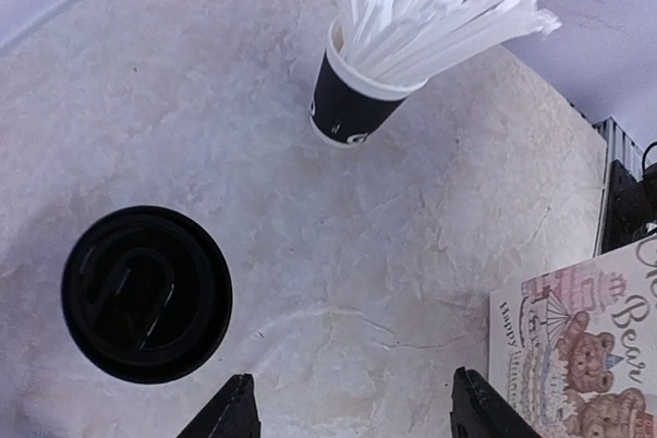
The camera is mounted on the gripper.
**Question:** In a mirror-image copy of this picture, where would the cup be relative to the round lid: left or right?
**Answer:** Left

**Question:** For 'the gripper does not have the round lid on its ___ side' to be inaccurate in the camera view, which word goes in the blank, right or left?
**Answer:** Left

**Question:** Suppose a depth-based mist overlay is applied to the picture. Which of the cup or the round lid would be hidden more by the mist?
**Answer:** The cup

